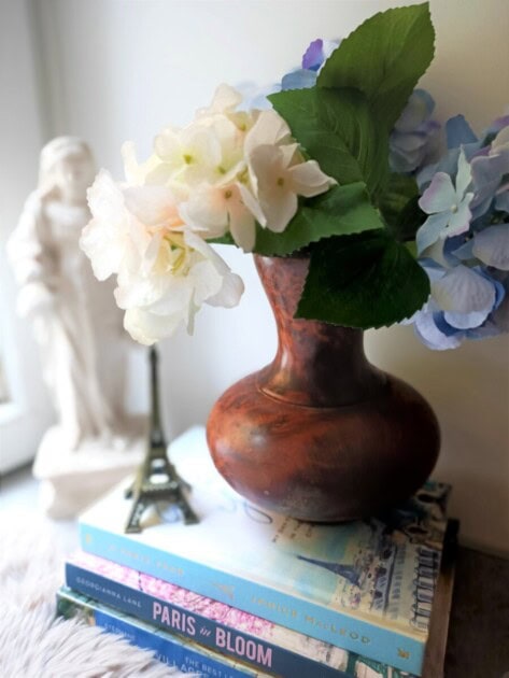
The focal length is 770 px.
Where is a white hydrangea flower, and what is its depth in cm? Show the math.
Position in the image: (193, 212)
Opposite edges: (115, 296), (281, 117)
Apparent span = √((281 − 115)² + (296 − 117)²) = 244 px
Physical span ≈ 11.6 cm
Depth = focal length × physical span ÷ apparent span = 770 × 11.6 ÷ 244 = 36.6 cm
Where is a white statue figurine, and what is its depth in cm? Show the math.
Position in the image: (69, 327)
Opposite edges: (53, 140), (85, 502)
Apparent span = √((85 − 53)² + (502 − 140)²) = 363 px
Physical span ≈ 27.7 cm
Depth = focal length × physical span ÷ apparent span = 770 × 27.7 ÷ 363 = 58.8 cm
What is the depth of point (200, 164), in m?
0.36
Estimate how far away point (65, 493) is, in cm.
59.8
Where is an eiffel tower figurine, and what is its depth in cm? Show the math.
Position in the image: (157, 469)
Opposite edges: (140, 530), (153, 347)
Apparent span = √((153 − 140)² + (530 − 347)²) = 183 px
Physical span ≈ 12.2 cm
Depth = focal length × physical span ÷ apparent span = 770 × 12.2 ÷ 183 = 51.3 cm
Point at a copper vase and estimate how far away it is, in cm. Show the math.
Position in the image: (321, 420)
Opposite edges: (256, 256), (375, 512)
Apparent span = √((375 − 256)² + (512 − 256)²) = 282 px
Physical span ≈ 16.0 cm
Depth = focal length × physical span ÷ apparent span = 770 × 16.0 ÷ 282 = 43.7 cm
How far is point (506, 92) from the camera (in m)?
0.47
